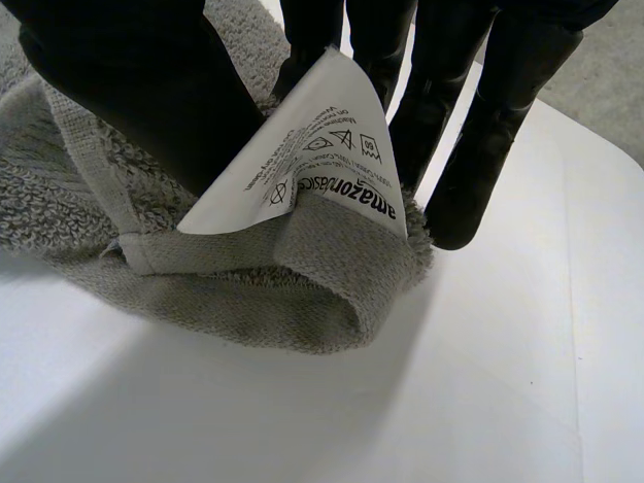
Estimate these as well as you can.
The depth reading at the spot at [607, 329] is two hundred thirty millimetres.
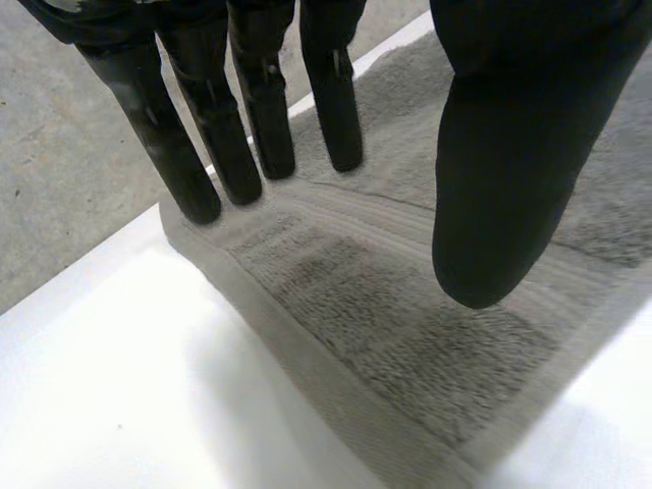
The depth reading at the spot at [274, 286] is two hundred eighteen millimetres.
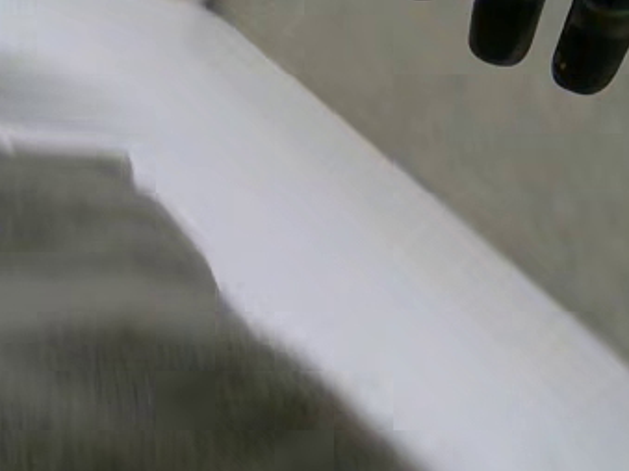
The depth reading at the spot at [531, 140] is six hundred seventy-nine millimetres.
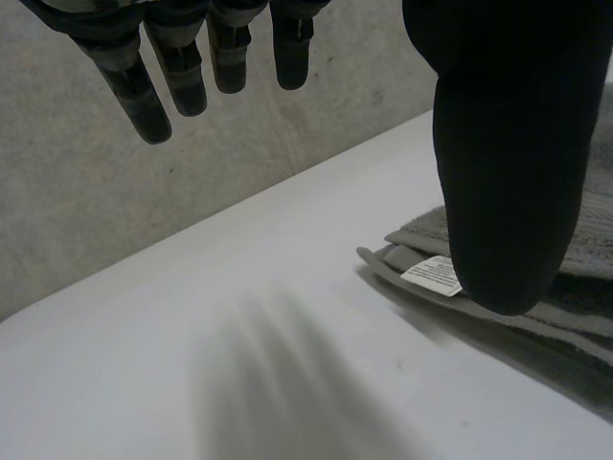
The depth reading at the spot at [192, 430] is two hundred thirty-two millimetres.
